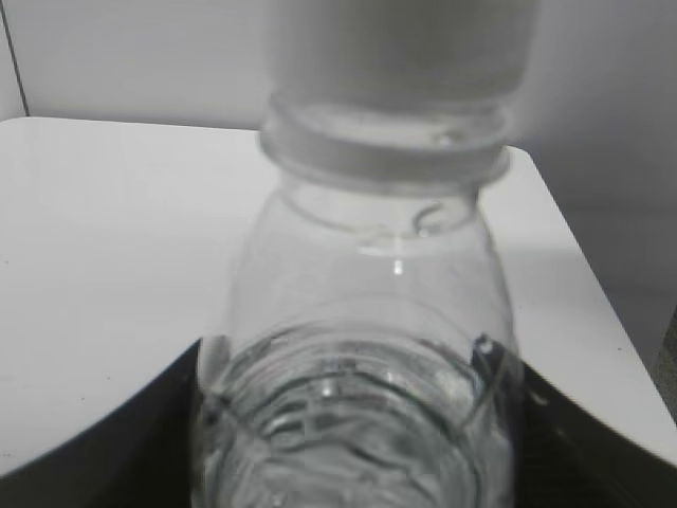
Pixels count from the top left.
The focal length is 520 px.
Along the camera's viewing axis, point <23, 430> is 21 cm out.
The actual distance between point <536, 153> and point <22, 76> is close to 60 cm.
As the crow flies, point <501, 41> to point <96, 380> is 48 cm.
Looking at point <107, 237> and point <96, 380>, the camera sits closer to point <96, 380>.
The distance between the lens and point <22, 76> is 61 cm.
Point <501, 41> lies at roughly 53 cm from the camera.
